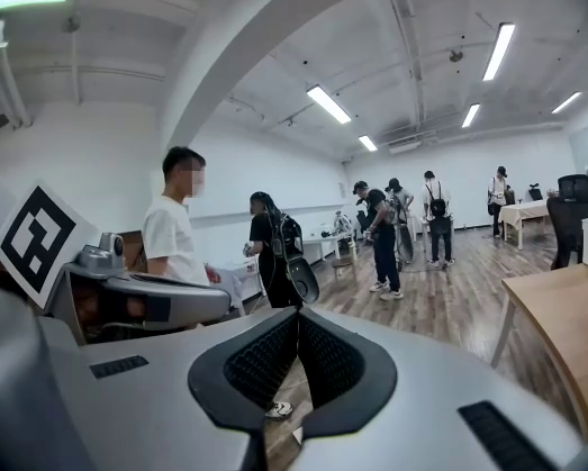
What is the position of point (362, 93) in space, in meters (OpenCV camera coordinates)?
(1.290, -2.666, 2.449)

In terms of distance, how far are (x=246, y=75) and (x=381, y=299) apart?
11.378ft

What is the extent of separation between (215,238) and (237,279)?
753 mm

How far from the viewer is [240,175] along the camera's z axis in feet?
8.302

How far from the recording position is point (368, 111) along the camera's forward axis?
3.038 metres

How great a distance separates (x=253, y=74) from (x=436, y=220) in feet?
11.468

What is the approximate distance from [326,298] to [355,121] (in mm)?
3904

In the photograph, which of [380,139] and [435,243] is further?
[380,139]

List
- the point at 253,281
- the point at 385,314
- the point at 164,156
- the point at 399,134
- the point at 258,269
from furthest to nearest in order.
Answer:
the point at 399,134 → the point at 253,281 → the point at 258,269 → the point at 385,314 → the point at 164,156

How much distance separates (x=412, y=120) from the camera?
3378 millimetres

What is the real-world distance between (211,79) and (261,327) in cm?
125.5

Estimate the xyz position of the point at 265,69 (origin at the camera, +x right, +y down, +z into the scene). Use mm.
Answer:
(-388, -2176, 1634)

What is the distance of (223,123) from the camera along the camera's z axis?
2.264 meters

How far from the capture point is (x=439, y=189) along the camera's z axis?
2.132 meters

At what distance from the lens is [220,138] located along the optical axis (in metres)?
2.258

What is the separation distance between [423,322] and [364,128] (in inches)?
174.38

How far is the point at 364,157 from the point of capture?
4.977 meters

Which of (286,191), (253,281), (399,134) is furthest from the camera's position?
(399,134)

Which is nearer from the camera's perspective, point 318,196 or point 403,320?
point 403,320

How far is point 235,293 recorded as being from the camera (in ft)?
6.120

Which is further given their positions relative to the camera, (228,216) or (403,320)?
(228,216)

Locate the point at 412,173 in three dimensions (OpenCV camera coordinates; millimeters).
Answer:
(3516, -1809, 4211)

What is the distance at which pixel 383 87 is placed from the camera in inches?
88.39
